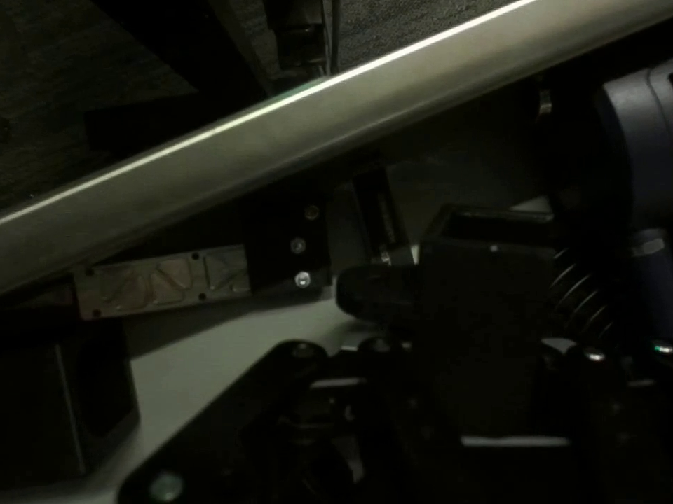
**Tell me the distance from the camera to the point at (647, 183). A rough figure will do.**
The camera is 14 cm from the point at (647, 183).

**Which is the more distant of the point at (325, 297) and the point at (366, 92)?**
I think the point at (325, 297).

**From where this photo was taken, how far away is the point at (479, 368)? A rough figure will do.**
Maybe 13 cm.

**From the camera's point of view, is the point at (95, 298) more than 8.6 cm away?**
yes

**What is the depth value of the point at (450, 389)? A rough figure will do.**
Its depth is about 13 cm.

